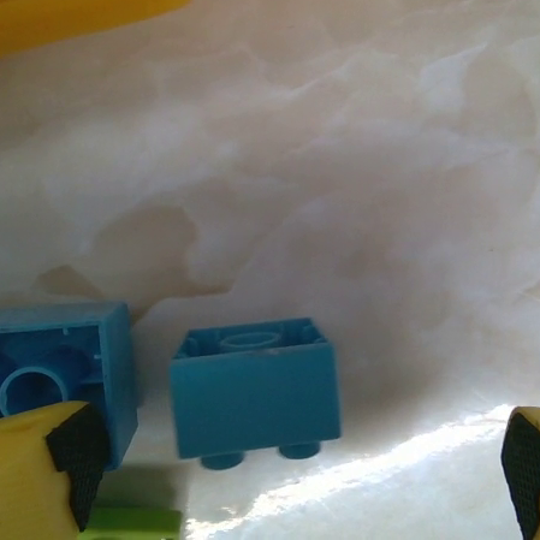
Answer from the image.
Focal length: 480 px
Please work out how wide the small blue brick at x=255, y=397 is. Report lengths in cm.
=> 3.1 centimeters
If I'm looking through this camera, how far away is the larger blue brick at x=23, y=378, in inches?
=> 3.9 inches
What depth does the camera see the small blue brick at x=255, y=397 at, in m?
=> 0.090 meters
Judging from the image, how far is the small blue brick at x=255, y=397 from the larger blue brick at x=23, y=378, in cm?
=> 5.1 centimeters
